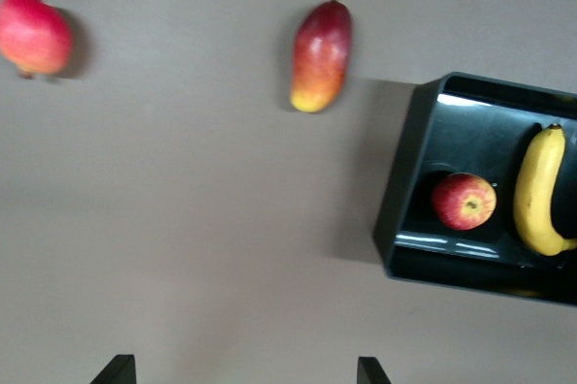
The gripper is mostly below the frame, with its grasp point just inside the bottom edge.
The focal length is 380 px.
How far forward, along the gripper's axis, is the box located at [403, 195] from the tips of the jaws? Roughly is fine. about 29 centimetres
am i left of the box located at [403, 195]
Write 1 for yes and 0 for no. 1
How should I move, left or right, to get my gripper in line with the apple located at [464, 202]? right
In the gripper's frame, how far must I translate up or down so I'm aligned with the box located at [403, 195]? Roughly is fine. up 8 centimetres
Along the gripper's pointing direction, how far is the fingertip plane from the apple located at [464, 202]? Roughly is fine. about 31 centimetres
